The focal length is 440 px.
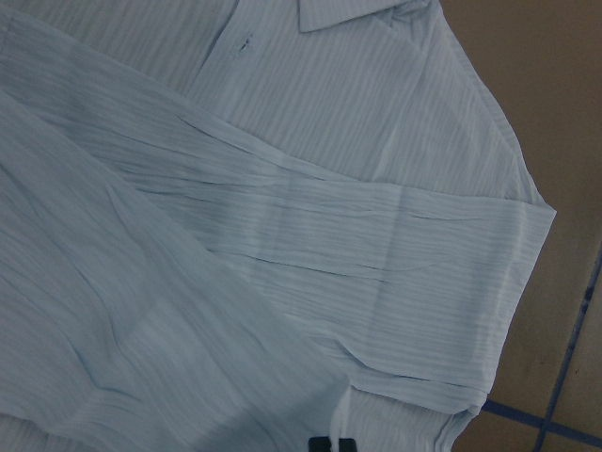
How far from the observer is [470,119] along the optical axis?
33.6 centimetres

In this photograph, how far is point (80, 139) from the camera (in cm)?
21.7

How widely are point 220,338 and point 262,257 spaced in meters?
0.068

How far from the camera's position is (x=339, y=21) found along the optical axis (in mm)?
277

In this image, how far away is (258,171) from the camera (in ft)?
0.853

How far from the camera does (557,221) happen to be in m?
0.393

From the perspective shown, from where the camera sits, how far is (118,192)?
0.711 feet

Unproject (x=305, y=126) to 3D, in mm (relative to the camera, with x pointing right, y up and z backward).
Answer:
(2, 64, -273)

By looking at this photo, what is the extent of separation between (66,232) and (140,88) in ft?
0.271

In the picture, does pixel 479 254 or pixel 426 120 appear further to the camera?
pixel 479 254

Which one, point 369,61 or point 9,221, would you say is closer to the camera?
point 9,221

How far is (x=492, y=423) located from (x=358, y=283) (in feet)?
0.635

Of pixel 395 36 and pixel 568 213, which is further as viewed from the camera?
pixel 568 213

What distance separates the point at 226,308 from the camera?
0.696ft

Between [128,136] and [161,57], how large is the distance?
0.150ft

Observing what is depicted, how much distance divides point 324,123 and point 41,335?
0.195m

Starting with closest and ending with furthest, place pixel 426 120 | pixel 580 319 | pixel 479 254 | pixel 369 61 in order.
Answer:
pixel 369 61 < pixel 426 120 < pixel 479 254 < pixel 580 319

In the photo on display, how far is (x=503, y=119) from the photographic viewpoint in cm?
35.3

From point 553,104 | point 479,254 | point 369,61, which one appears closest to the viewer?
point 369,61

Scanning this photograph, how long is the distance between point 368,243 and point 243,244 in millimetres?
90

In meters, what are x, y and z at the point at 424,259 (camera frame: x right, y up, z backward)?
(0.091, -0.023, -0.323)

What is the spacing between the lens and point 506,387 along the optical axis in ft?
1.238

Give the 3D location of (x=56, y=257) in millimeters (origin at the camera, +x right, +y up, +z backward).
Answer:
(-116, -14, -207)
